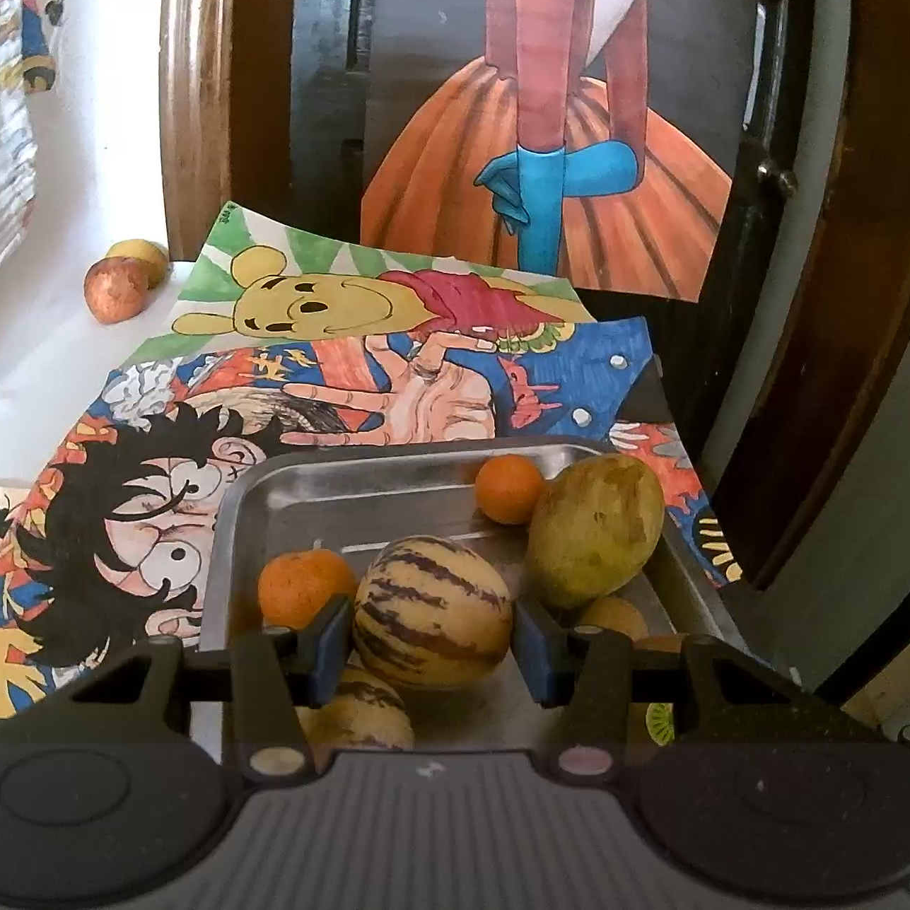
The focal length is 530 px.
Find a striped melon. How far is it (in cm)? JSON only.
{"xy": [433, 621], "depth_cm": 12.5}
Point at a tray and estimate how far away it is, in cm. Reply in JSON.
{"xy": [346, 499], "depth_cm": 24.8}
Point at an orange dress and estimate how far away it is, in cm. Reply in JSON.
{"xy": [648, 237], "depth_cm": 73.1}
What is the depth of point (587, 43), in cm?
51.8
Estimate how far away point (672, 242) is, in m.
0.74
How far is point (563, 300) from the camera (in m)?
0.48
